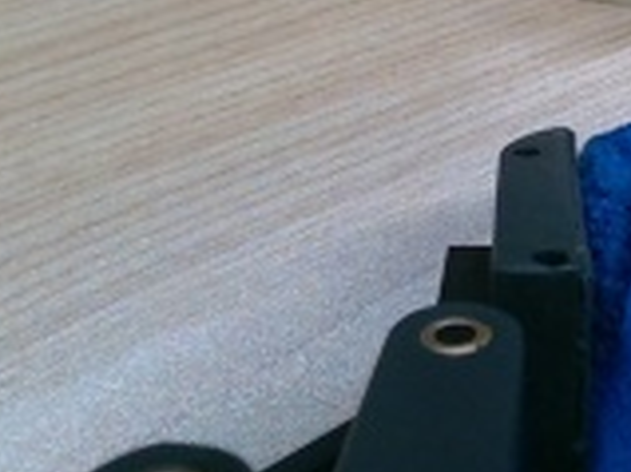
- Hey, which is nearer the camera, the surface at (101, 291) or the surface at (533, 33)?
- The surface at (101, 291)
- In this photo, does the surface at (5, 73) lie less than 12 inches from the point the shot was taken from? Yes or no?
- Yes
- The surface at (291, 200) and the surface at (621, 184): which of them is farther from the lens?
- The surface at (291, 200)
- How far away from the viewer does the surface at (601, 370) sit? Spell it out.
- Four inches
